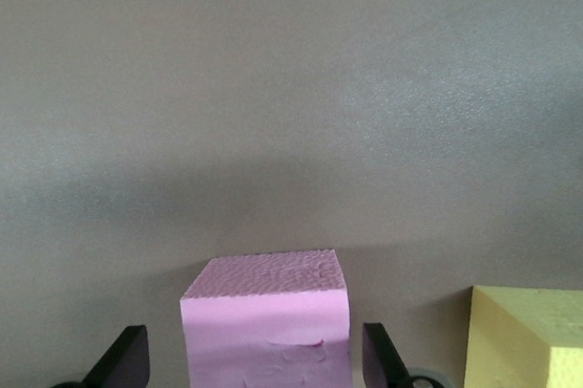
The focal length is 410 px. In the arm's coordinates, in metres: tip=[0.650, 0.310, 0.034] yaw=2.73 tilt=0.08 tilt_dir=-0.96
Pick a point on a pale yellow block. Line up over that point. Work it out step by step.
Pale yellow block: at (547, 354)
Going straight down, the gripper lands at: (255, 334)
Gap right in the image ≈ 0.102 m
Gap up in the image ≈ 0.003 m
Image right, in the arm's axes = (cos(yaw), sin(yaw)) = (cos(2.73), sin(2.73)) = (-0.916, 0.400)
Image up, in the arm's axes = (-sin(yaw), cos(yaw)) = (-0.400, -0.916)
Move = gap right × image right + gap up × image up = 0.102 × (-0.916, 0.400) + 0.003 × (-0.400, -0.916) = (-0.095, 0.038) m
New position = tip + move = (0.650, 0.310) + (-0.095, 0.038) = (0.555, 0.348) m
Length of the move = √((-0.095)² + 0.038²) = 0.102 m
Lined up to begin with (within 0.02 m)? 0.102 ≥ 0.02, so no
